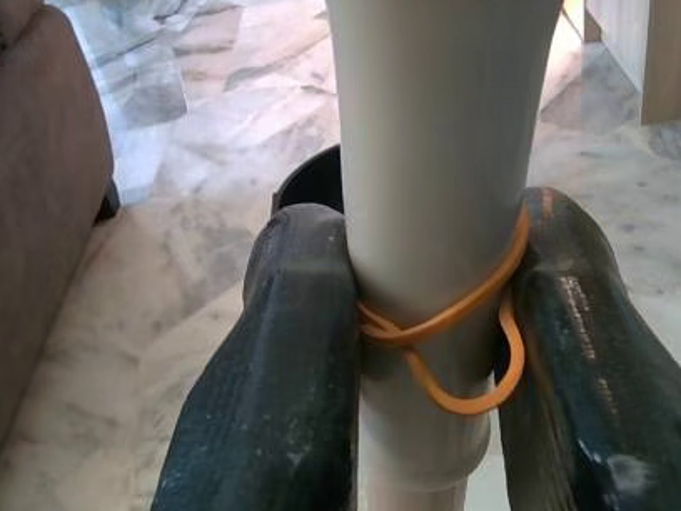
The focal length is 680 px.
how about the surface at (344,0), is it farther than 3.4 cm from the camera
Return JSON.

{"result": true}

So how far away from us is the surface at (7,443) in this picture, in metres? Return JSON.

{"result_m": 1.132}

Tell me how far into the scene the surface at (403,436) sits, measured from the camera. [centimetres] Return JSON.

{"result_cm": 9.7}

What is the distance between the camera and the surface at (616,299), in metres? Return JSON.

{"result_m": 0.069}

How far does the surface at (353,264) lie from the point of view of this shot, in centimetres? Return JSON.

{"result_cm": 7.9}

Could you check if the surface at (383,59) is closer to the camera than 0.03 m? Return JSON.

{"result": false}

